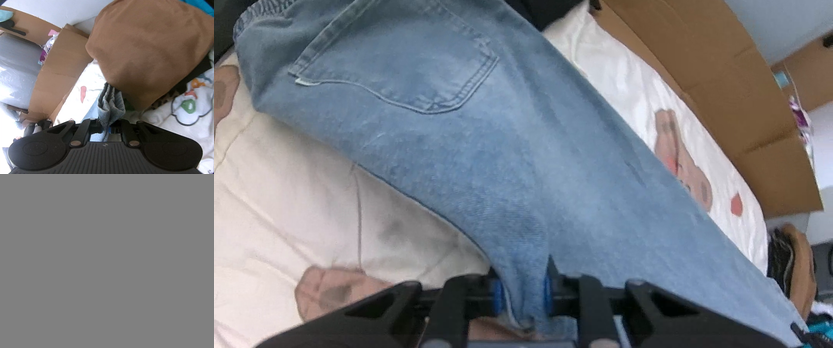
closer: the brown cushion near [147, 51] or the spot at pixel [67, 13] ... the brown cushion near [147, 51]
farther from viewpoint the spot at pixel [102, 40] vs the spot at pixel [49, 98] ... the spot at pixel [49, 98]
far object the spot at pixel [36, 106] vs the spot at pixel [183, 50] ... the spot at pixel [36, 106]
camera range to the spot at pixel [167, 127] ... 188mm
